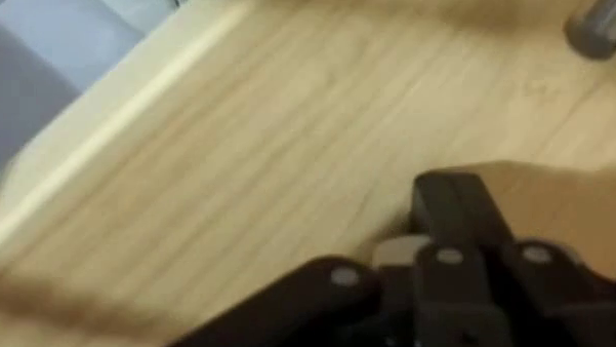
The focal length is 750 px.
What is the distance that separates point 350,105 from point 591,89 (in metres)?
0.064

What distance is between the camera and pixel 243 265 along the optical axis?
15.7cm

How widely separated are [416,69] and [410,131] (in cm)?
1.4

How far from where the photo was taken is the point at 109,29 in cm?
82.3

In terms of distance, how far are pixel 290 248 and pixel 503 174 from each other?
56mm

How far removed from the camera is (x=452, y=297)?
112 mm

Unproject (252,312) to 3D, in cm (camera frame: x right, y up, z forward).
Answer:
(-0.8, -2.0, 11.1)

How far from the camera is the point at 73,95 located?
2.634ft

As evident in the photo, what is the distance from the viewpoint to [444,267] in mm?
124

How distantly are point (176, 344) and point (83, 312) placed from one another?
0.159ft

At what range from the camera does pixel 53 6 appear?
0.836 metres

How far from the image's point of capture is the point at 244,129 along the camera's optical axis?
0.498ft

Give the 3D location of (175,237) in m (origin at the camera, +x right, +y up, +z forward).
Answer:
(-0.026, -0.013, 0.150)

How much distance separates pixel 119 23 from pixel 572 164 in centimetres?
71.4

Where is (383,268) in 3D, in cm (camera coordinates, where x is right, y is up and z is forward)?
(1.4, -1.7, 13.4)

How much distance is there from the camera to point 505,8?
0.170 meters

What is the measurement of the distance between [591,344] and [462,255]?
3.4 cm

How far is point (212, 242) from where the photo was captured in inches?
6.04
